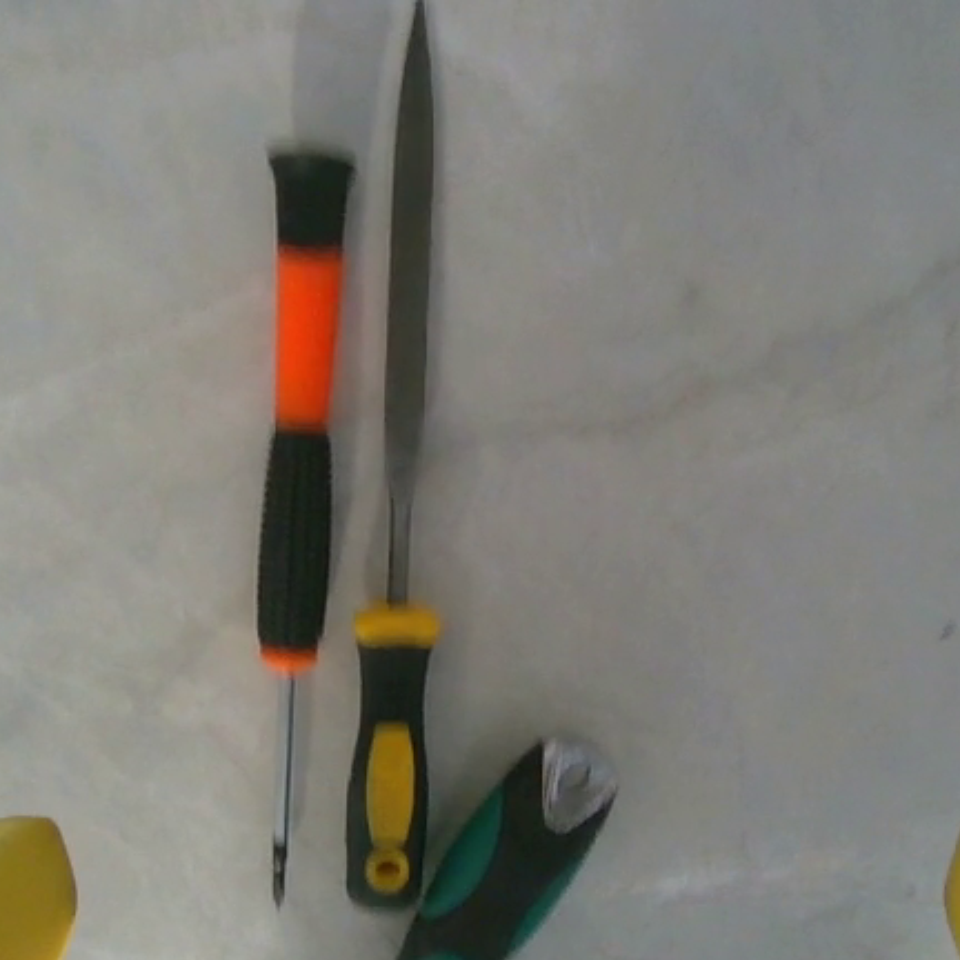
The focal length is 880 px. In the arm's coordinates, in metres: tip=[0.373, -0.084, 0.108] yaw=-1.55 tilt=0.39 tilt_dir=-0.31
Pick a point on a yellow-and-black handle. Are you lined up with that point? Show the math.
Yellow-and-black handle: at (398, 634)
Where the gripper would land: (451, 673)
Gap right in the image ≈ -0.011 m
Gap up in the image ≈ 0.010 m
Image right, in the arm's axes = (cos(yaw), sin(yaw)) = (cos(-1.55), sin(-1.55)) = (0.021, -1.000)
Image up, in the arm's axes = (-sin(yaw), cos(yaw)) = (1.000, 0.021)
Move = gap right · image right + gap up · image up = -0.011 · (0.021, -1.000) + 0.010 · (1.000, 0.021) = (0.010, 0.011) m
Target = tip + move = (0.373, -0.084) + (0.010, 0.011) = (0.383, -0.073) m
Length of the move = √(0.010² + 0.011²) = 0.015 m
Lined up (within 0.02 m)? 0.015 < 0.02, so yes
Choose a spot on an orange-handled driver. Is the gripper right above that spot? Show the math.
Orange-handled driver: at (310, 178)
Where the gripper would land: (451, 673)
Gap right in the image ≈ -0.024 m
Gap up in the image ≈ 0.093 m
Image right, in the arm's axes = (cos(yaw), sin(yaw)) = (cos(-1.55), sin(-1.55)) = (0.021, -1.000)
Image up, in the arm's axes = (-sin(yaw), cos(yaw)) = (1.000, 0.021)
Move = gap right · image right + gap up · image up = -0.024 · (0.021, -1.000) + 0.093 · (1.000, 0.021) = (0.092, 0.026) m
Target = tip + move = (0.373, -0.084) + (0.092, 0.026) = (0.465, -0.058) m
Length of the move = √(0.092² + 0.026²) = 0.096 m
Lined up (within 0.02 m)? 0.096 ≥ 0.02, so no
